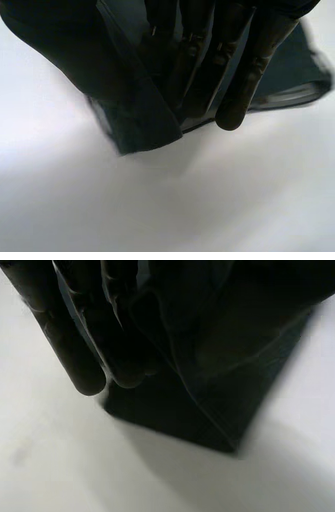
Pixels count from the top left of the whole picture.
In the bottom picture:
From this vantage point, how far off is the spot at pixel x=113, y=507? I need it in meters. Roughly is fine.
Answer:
0.31 m.
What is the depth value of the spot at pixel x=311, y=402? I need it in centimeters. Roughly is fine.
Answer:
32 cm.
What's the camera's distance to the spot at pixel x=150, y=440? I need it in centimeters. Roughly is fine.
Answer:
34 cm.
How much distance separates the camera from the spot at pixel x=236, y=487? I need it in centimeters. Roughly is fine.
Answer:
29 cm.
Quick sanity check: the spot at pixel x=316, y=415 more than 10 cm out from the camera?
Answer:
Yep.
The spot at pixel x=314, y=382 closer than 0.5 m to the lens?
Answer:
Yep.
